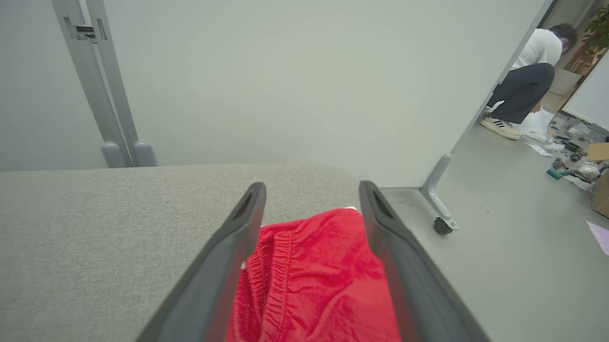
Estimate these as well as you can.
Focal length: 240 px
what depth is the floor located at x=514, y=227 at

90.9 cm

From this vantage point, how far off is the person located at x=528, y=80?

124.1 cm

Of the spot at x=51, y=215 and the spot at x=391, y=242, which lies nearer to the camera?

the spot at x=391, y=242

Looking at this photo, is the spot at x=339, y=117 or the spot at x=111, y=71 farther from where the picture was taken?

the spot at x=339, y=117

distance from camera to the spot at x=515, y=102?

139.4 cm

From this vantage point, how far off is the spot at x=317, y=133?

68.9 cm

